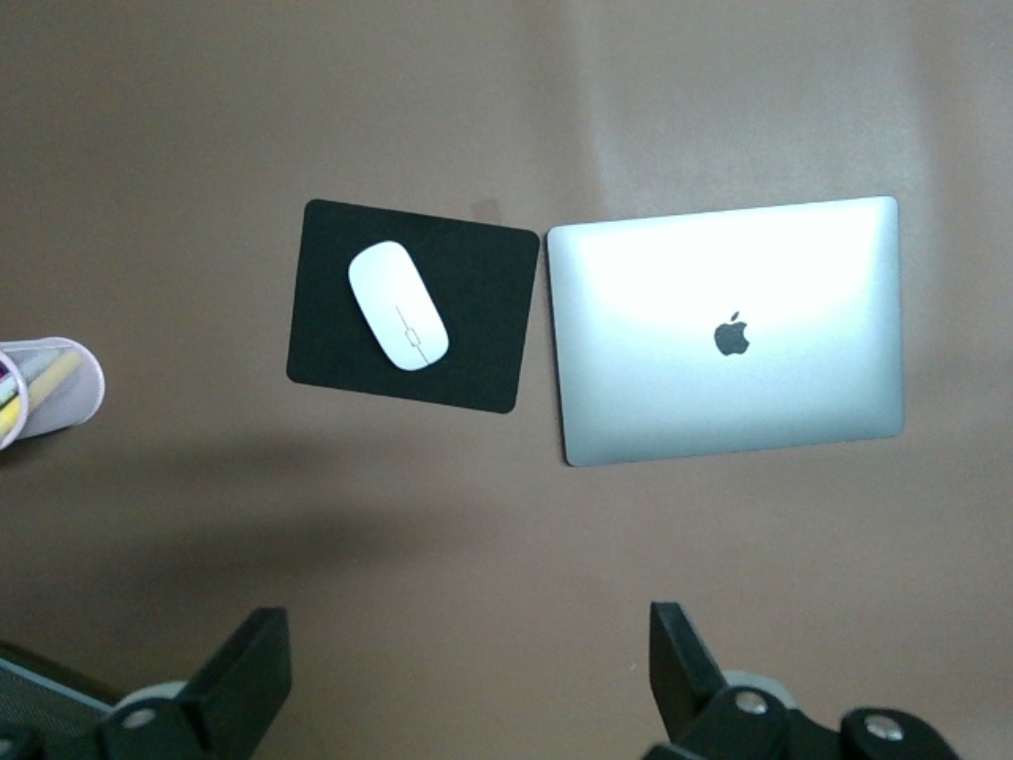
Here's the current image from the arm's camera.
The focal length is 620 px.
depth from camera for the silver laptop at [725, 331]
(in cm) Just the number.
53.6
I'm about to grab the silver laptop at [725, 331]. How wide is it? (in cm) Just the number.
21.0
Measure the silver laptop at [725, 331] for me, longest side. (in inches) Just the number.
11.9
